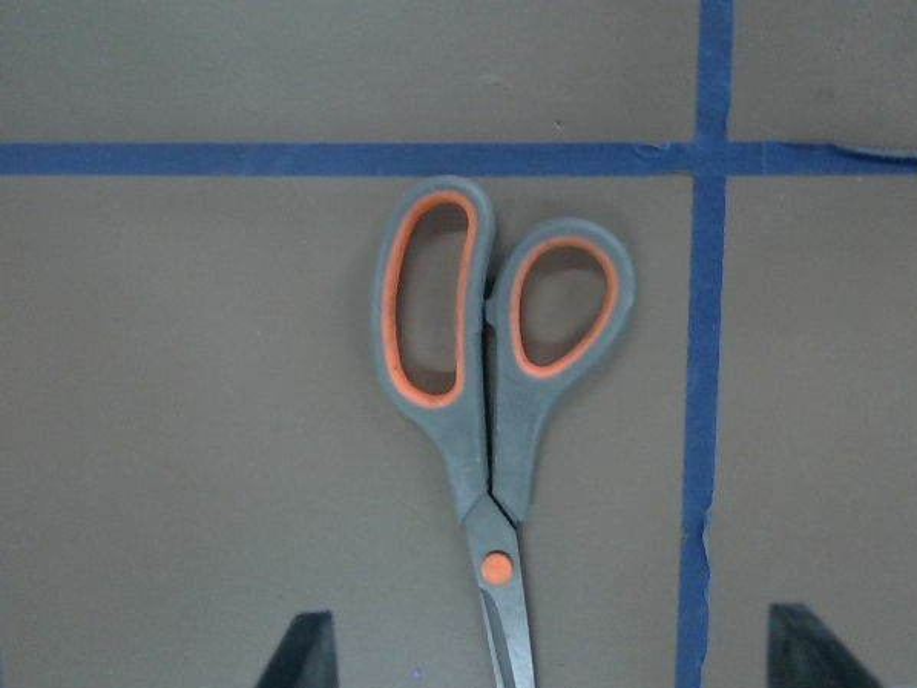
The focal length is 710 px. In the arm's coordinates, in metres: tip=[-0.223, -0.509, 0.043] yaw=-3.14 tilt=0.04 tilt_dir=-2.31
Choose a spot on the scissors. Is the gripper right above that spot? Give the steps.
Scissors: at (493, 491)
Spot straight below the gripper: (527, 534)
Error right in the image ≈ -0.010 m
Error up in the image ≈ 0.016 m
Image right, in the arm's axes = (cos(yaw), sin(yaw)) = (cos(-3.14), sin(-3.14)) = (-1.000, -0.002)
Image up, in the arm's axes = (-sin(yaw), cos(yaw)) = (0.002, -1.000)
Move = error right × image right + error up × image up = -0.010 × (-1.000, -0.002) + 0.016 × (0.002, -1.000) = (0.010, -0.016) m
Target = tip + move = (-0.223, -0.509) + (0.010, -0.016) = (-0.213, -0.525) m
Length of the move = √(0.010² + (-0.016)²) = 0.019 m
Lined up (within 0.02 m)? 0.019 < 0.02, so yes
